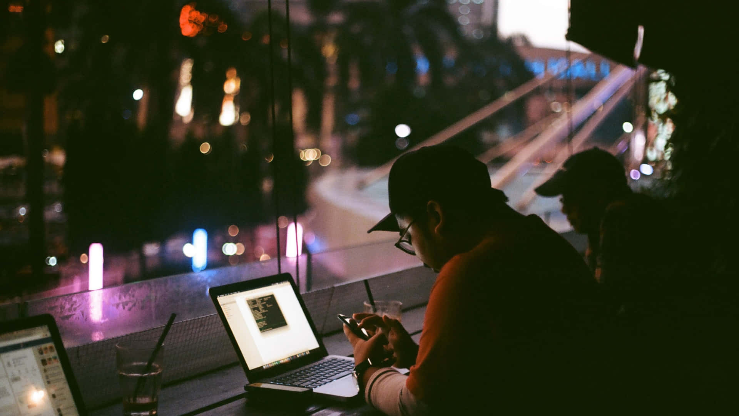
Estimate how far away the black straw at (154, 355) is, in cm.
140.6
